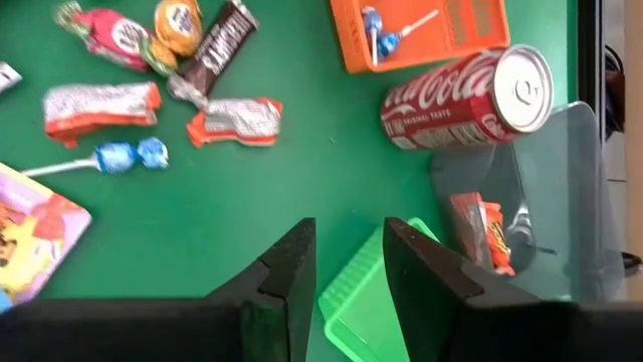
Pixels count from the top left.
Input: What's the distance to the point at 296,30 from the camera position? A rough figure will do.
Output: 27 centimeters
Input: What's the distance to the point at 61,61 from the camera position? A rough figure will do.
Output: 21 centimeters
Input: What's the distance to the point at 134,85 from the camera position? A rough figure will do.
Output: 21 centimeters
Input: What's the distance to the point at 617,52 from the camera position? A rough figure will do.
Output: 44 centimeters
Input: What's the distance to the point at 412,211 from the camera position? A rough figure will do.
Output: 32 centimeters
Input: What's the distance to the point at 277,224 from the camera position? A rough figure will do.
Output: 27 centimeters
